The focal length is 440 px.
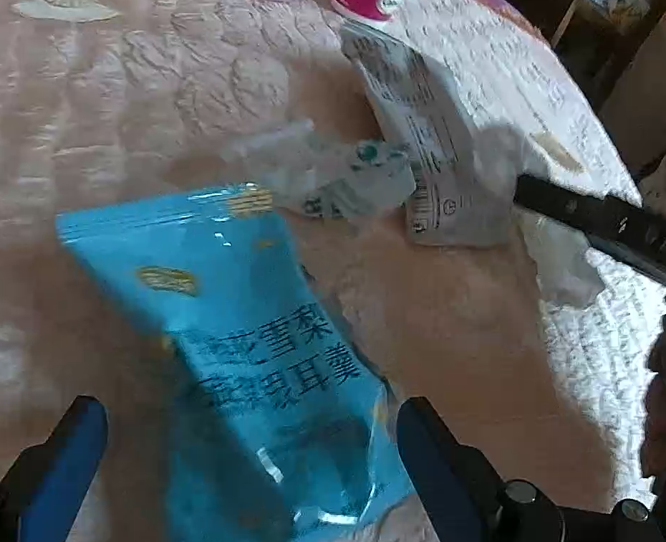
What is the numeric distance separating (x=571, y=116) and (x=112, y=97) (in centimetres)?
45.6

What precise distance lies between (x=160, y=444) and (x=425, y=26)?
38.8cm

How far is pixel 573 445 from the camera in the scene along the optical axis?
18.9 cm

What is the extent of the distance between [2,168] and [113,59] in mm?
84

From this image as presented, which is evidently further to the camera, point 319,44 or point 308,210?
point 319,44

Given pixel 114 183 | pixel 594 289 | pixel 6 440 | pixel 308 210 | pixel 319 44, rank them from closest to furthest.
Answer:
pixel 6 440
pixel 114 183
pixel 308 210
pixel 594 289
pixel 319 44

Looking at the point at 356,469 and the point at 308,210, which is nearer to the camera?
the point at 356,469

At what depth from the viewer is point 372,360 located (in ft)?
0.525

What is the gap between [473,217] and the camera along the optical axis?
0.665 ft

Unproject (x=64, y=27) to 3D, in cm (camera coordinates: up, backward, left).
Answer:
(13.6, -17.9, 13.8)

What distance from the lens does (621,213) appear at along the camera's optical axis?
0.144m

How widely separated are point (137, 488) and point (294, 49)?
0.241m

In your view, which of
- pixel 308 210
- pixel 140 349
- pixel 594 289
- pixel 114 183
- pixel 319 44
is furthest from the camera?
pixel 319 44

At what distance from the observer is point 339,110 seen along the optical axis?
226mm

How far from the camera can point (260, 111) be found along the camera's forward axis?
0.200 metres

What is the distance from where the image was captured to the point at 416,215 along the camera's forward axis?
192 millimetres

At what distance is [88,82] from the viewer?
0.167 metres

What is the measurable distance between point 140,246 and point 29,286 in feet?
0.148

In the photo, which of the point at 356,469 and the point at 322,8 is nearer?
the point at 356,469

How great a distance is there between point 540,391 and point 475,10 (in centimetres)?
48.0

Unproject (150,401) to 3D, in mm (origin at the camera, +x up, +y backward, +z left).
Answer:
(-40, -120, 54)

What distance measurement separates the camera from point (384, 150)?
0.165 meters

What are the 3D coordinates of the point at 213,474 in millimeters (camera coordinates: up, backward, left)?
(-52, -100, 29)
